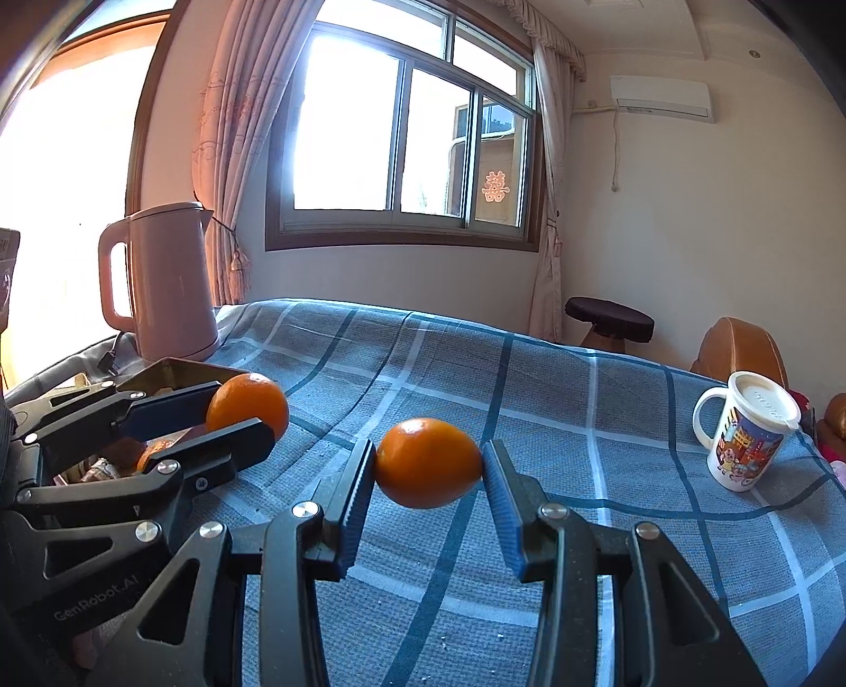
If someone dragged the orange at column 427, row 461 to the pink kettle, would that drag bring the object closer to the camera or farther from it?
[A] farther
[B] closer
Answer: A
Which side is the pink kettle on compared to the orange at column 427, row 461 in the image, right or left?
[A] right
[B] left
Answer: B
Is the orange at column 427, row 461 too broad to fit between fingers with a 0.08 m opening?
[A] No
[B] Yes
Answer: A
